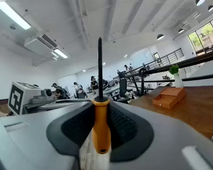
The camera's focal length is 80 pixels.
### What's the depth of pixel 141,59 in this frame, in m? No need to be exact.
5.49 meters

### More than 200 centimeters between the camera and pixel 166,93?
nope

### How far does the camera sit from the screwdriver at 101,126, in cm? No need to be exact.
11 centimeters

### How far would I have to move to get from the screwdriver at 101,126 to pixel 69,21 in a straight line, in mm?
3368 millimeters

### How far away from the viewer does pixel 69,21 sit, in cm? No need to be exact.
212 centimeters

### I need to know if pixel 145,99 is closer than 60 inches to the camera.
yep

